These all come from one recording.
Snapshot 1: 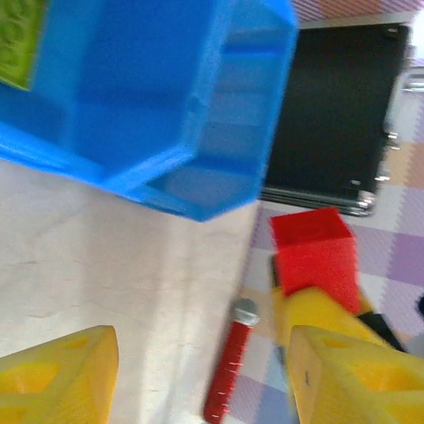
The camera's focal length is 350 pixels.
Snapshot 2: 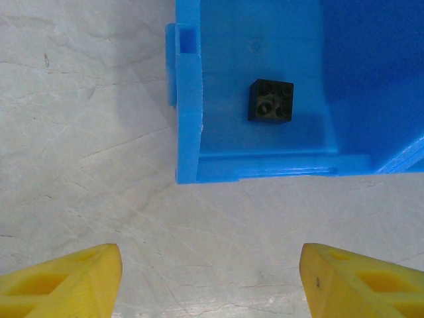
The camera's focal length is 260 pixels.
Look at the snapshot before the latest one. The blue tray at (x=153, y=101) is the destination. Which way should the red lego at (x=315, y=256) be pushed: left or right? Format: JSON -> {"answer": "left"}
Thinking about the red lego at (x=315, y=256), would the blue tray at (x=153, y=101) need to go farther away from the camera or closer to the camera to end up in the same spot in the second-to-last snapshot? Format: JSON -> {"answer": "closer"}
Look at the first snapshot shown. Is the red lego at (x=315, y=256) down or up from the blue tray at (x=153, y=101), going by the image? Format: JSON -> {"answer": "down"}
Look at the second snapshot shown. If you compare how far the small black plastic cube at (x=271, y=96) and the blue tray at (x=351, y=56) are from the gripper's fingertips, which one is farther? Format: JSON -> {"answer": "blue tray"}
